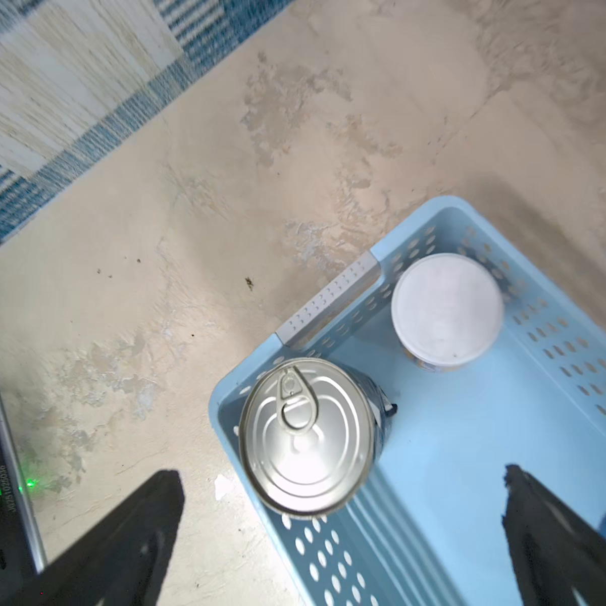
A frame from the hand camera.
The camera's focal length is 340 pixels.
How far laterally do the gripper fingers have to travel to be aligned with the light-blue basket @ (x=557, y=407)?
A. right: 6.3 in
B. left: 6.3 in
A
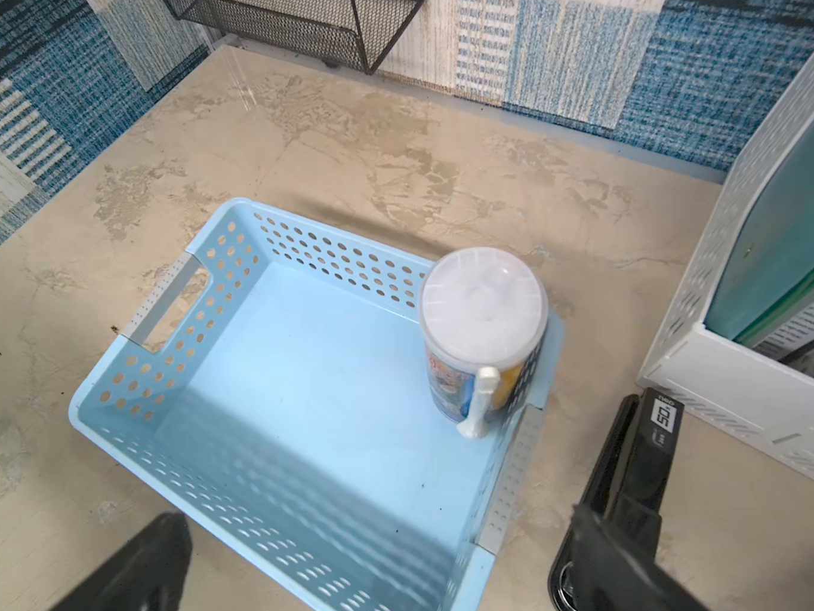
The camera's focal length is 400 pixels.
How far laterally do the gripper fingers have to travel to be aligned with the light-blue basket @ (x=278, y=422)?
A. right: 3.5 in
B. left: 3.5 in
B
